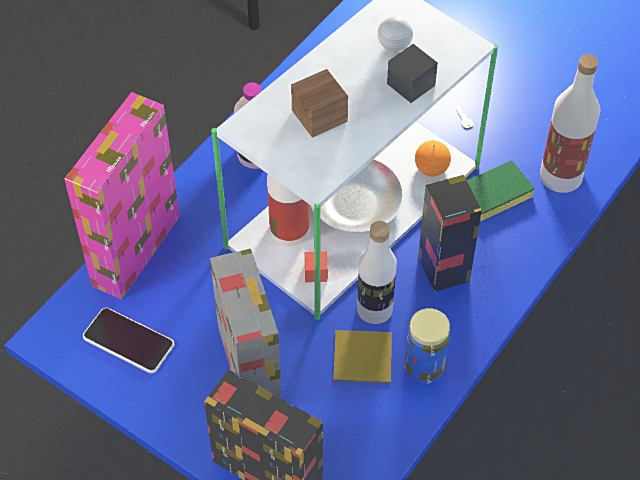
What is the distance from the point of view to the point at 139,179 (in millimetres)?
2146

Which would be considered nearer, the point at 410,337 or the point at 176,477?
the point at 410,337

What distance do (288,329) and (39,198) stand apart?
1.21 meters

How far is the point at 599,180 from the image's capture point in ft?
7.91

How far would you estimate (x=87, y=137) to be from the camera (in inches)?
132.06

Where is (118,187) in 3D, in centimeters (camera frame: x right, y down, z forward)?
(-30.9, -8.0, 208.4)

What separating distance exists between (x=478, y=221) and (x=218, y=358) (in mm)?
474

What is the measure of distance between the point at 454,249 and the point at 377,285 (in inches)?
5.66

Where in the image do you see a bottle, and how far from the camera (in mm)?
(571, 131), 2259 mm

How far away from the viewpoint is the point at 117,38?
3.54 meters

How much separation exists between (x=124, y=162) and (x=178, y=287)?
29.8cm

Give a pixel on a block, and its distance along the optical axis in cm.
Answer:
[412,73], 206.4 cm

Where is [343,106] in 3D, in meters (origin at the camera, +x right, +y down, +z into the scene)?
(0.035, -0.201, 2.042)

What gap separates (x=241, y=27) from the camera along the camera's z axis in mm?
3564

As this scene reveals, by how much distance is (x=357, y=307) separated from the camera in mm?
2246

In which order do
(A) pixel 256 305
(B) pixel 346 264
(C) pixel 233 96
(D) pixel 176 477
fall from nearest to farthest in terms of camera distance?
(A) pixel 256 305
(B) pixel 346 264
(D) pixel 176 477
(C) pixel 233 96

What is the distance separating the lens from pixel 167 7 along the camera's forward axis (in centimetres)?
360.5

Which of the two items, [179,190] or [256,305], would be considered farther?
[179,190]

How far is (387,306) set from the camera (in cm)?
221.0
